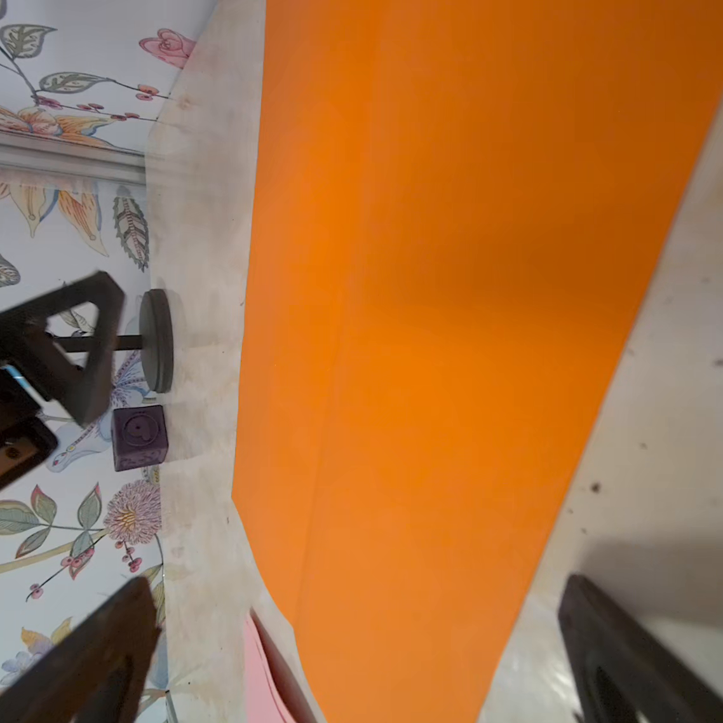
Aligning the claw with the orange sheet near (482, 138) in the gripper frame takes thirty-one millimetres right and eighty-eight millimetres up.
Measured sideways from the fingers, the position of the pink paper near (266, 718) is fifty-seven millimetres left.
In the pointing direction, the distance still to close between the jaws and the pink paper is eighty-one millimetres.
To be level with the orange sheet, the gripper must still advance fifty-seven millimetres.
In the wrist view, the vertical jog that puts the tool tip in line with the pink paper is two hundred eleven millimetres down.
